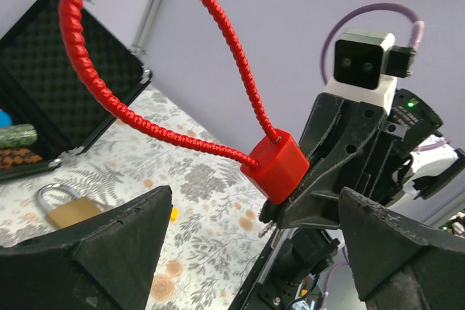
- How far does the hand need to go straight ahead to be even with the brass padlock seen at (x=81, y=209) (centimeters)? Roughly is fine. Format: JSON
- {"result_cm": 14}
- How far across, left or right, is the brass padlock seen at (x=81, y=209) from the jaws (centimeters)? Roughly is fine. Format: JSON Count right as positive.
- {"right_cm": -28}
